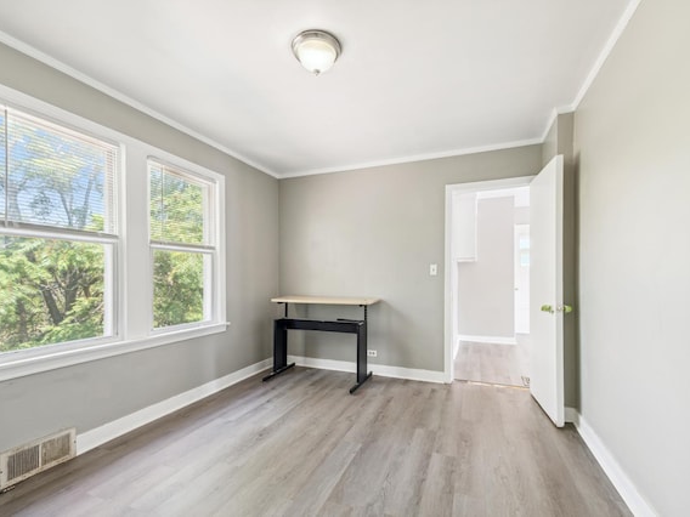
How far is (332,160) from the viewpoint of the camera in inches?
154

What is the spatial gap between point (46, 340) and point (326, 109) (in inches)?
99.3

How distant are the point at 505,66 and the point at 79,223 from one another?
3.02 m

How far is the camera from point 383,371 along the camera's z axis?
12.5 feet

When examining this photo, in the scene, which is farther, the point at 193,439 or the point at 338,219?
the point at 338,219

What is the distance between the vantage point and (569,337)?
8.52 feet

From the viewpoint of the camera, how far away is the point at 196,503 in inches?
67.9

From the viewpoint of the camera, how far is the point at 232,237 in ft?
11.8

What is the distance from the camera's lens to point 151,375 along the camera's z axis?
2.66m

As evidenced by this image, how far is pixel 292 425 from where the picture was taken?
260 centimetres

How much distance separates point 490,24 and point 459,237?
402 cm

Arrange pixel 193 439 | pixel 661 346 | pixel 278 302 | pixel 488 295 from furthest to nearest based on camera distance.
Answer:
pixel 488 295, pixel 278 302, pixel 193 439, pixel 661 346

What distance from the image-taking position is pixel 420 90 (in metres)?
2.38

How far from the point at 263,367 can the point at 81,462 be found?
6.73 feet

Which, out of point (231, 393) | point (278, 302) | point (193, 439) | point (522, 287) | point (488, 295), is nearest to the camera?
point (193, 439)

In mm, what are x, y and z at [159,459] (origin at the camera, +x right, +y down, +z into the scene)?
(-1204, 1306, 2129)

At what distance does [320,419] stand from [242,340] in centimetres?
144

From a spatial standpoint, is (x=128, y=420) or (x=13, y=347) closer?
(x=13, y=347)

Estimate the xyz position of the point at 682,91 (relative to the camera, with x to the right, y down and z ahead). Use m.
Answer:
(1.33, -0.66, 1.30)

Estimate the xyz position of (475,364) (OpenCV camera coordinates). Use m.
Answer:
(1.71, 1.39, 4.28)

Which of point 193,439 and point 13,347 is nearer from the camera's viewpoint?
point 13,347

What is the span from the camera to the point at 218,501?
68.3 inches

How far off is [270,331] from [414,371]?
6.00 feet
